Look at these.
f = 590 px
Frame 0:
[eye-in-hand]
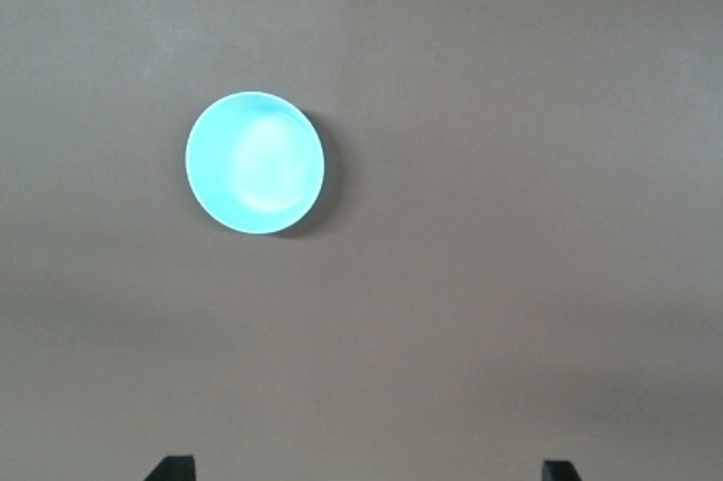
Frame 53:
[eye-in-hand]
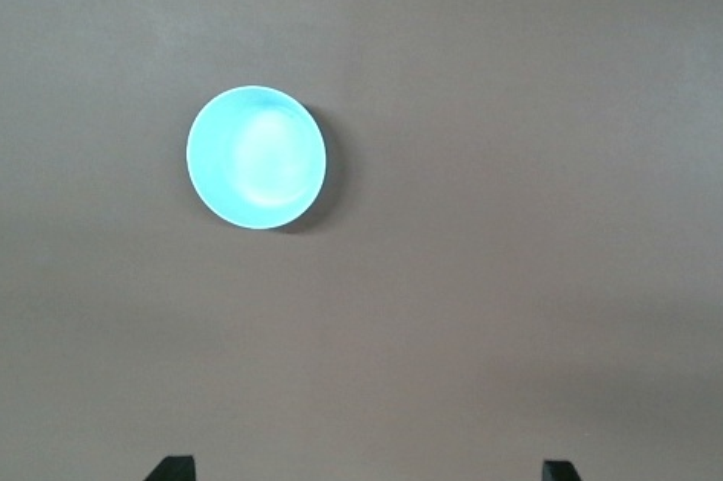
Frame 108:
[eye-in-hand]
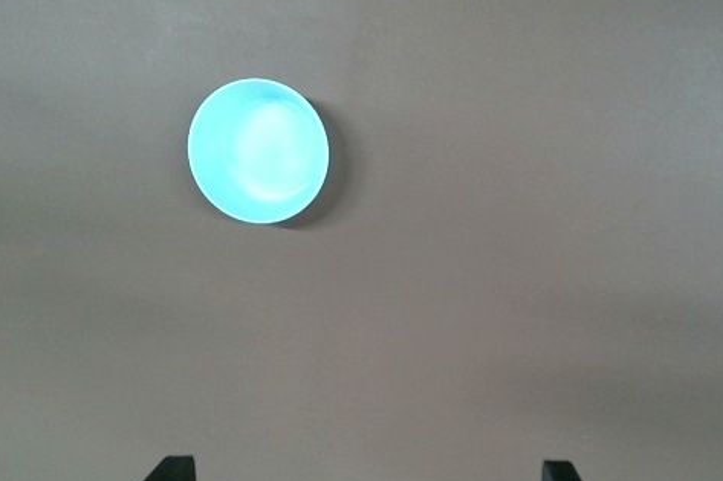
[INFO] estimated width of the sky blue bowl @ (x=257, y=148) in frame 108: 119 mm
